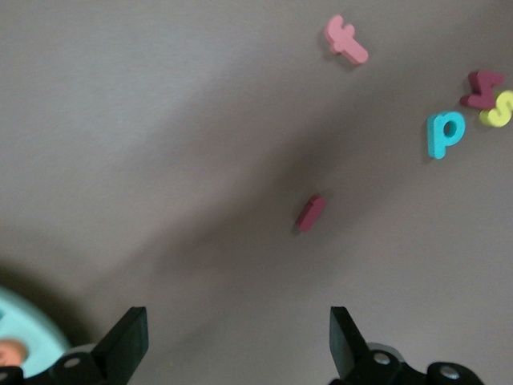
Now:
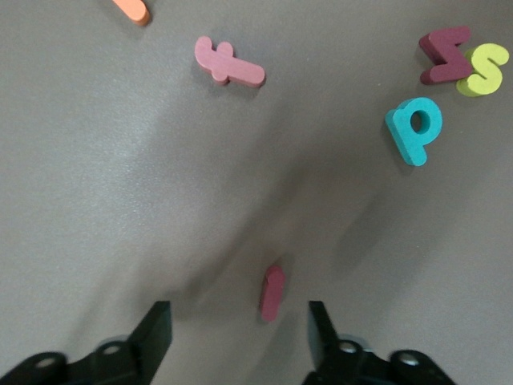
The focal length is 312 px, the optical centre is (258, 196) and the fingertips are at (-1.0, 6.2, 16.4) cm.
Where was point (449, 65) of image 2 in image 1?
[482, 97]
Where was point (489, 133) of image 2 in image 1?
[487, 154]
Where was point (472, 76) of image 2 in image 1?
[493, 110]
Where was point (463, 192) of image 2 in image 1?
[456, 187]
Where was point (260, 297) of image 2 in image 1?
[300, 214]
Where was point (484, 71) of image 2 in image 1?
[501, 110]
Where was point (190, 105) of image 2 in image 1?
[306, 61]
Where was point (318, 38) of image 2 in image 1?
[407, 46]
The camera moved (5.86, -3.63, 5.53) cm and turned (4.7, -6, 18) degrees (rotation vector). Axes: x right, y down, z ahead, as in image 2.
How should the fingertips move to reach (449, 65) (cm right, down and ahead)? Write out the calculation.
In image 1: (482, 97)
Lens distortion: small
Without the rotation = (482, 97) rotated by (-4.7, 6, -18) degrees = (485, 46)
Parallax in x = 485 - 449 = 36 px
Pixels from centre = 485 - 258 = 227 px
Depth = (focal length · move right - pixels from centre · move ahead) / parallax = (312 · 5.86 - 227 · 5.53) / 36 = (1828.32 - 1255.31) / 36 = 573.01 / 36 = 15.9 cm
Right of the camera = (x - centre x) · depth / focal length = (449 - 258) · 15.9 / 312 = 9.7 cm
Down from the camera = (y - centre y) · depth / focal length = (65 - 196) · 15.9 / 312 = -6.7 cm
From the fingertips = (right, down, depth) - fingertips = (9.7, -6.7, 15.9) - (-1.0, 6.2, 16.4) = (10.7, -12.9, -0.5) cm
Between the fingers? no
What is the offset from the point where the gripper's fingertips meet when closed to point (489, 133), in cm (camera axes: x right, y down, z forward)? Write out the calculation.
In image 1: (487, 154)
Lens distortion: small
Without the rotation = (487, 154) rotated by (-4.7, 6, -18) degrees = (514, 99)
Parallax in y = 99 - 133 = -34 px
Pixels from centre = 99 - 196 = -97 px
Depth = (focal length · move down - pixels from centre · move ahead) / parallax = (312 · (-3.63) - (-97) · 5.53) / (-34) = (-1132.56 - (-536.41)) / (-34) = -596.15 / (-34) = 17.5 cm
Right of the camera ≈ 13.1 cm
Down from the camera ≈ -3.6 cm
From the fingertips = (right, down, depth) - fingertips = (13.1, -3.6, 17.5) - (-1.0, 6.2, 16.4) = (14.1, -9.8, 1.1) cm
Between the fingers? no
